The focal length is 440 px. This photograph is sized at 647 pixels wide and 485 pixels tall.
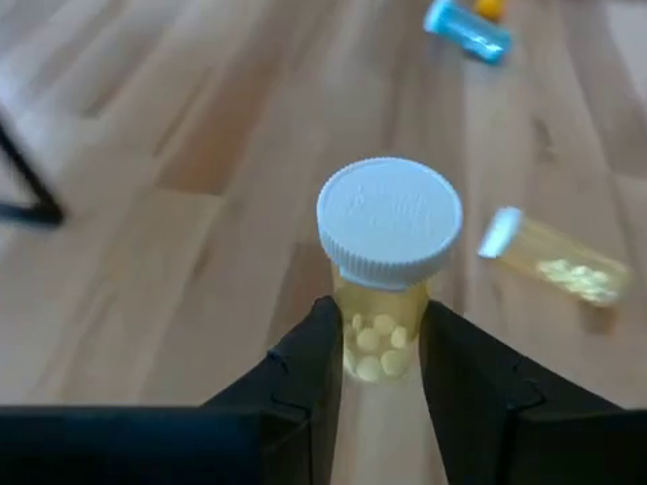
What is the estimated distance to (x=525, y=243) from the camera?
0.211m

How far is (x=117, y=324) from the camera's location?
193 millimetres

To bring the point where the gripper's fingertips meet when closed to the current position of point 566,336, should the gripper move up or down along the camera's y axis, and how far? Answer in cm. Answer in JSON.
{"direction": "down", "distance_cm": 2.4}

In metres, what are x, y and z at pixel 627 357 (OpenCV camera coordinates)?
(0.139, 0.053, 0.190)

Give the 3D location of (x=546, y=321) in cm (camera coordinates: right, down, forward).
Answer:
(10.6, 3.7, 20.0)

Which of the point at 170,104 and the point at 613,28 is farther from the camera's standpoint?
the point at 613,28

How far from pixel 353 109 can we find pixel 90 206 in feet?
0.542

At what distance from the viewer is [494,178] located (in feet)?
0.834

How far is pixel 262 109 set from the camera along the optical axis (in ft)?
0.925

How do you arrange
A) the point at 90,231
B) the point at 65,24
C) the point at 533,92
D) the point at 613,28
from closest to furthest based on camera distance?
the point at 90,231
the point at 533,92
the point at 65,24
the point at 613,28

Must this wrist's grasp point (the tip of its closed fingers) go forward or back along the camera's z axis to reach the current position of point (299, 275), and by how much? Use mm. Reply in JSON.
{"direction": "forward", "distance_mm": 102}

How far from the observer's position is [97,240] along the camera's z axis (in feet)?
0.715

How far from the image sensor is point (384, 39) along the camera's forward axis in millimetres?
339

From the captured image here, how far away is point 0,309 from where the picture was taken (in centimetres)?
19.5

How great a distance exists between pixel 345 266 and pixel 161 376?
0.429 ft

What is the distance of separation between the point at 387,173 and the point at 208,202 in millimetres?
165

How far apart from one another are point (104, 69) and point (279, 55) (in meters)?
0.118

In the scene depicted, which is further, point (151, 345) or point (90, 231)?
point (90, 231)

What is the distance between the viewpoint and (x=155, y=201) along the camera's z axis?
0.234 m

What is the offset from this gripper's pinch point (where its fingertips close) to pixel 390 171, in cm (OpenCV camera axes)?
(-0.3, -3.4, -2.1)

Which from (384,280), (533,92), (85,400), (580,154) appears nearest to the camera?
(384,280)

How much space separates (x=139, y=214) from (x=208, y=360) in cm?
9.0

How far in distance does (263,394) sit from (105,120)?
0.259 m

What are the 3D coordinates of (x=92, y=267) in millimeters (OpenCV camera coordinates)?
(-108, 12, 209)

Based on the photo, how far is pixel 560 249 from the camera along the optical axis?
8.37 inches

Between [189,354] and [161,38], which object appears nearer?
[189,354]

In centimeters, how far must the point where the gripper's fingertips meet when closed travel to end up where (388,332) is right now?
1.2
